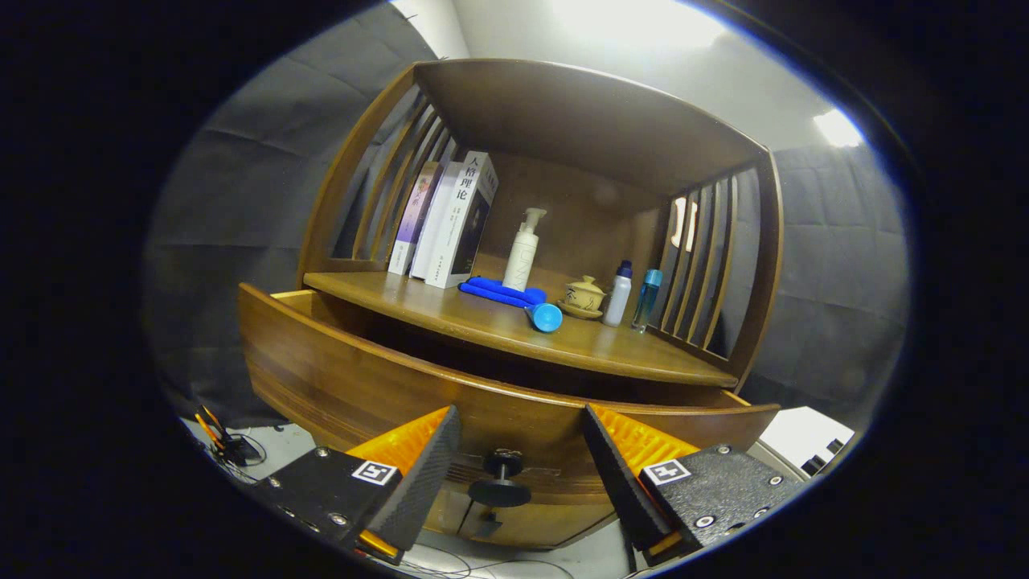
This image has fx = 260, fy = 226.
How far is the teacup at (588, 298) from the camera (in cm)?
48.0
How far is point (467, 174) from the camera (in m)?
0.373
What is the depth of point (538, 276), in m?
0.572
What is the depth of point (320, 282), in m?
0.228
